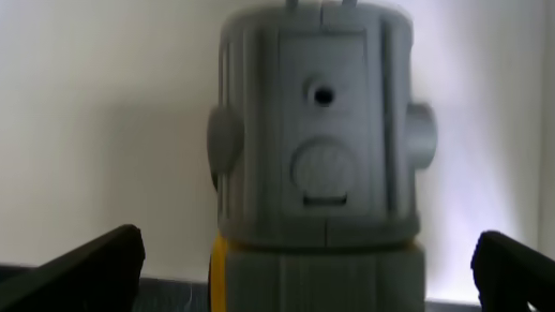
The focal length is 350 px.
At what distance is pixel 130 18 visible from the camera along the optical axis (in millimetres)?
136

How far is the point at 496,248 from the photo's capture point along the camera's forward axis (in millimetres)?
89

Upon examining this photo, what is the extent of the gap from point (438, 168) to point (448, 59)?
4.3 centimetres

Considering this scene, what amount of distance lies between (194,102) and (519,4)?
134mm

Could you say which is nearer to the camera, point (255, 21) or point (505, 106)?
point (255, 21)

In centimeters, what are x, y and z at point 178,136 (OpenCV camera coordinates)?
(-3.7, -0.7, 13.2)

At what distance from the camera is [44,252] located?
13.0 centimetres

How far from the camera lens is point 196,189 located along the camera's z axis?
131 mm

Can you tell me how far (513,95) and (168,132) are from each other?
0.134m

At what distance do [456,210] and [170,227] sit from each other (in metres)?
0.107

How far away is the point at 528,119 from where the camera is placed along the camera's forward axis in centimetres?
13.1

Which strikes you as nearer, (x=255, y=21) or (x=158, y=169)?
(x=255, y=21)

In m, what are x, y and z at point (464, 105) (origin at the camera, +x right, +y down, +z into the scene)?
(0.072, -0.019, 0.131)

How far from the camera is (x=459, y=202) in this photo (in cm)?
12.9

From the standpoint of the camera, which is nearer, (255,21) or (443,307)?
(255,21)

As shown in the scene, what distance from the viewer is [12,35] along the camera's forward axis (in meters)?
0.136

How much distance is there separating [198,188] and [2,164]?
74mm

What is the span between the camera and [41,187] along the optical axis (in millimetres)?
132

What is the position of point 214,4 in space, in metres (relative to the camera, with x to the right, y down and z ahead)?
(-0.025, -0.059, 0.135)

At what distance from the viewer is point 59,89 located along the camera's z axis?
0.134 metres

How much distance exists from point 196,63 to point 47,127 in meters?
0.061
